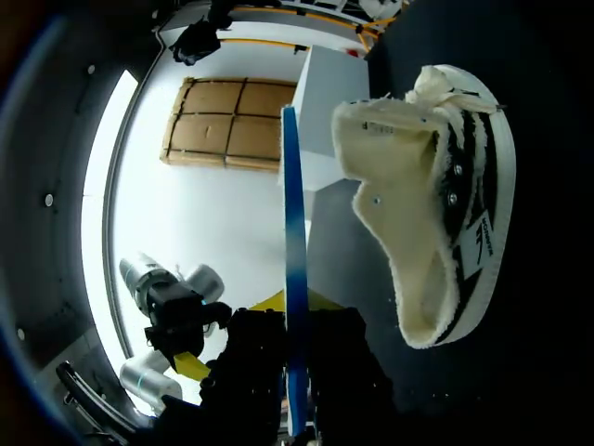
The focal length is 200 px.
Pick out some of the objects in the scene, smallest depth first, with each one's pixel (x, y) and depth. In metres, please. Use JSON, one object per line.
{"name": "white box", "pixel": [329, 78], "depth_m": 0.322}
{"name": "brown cardboard box", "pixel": [232, 122], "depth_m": 1.328}

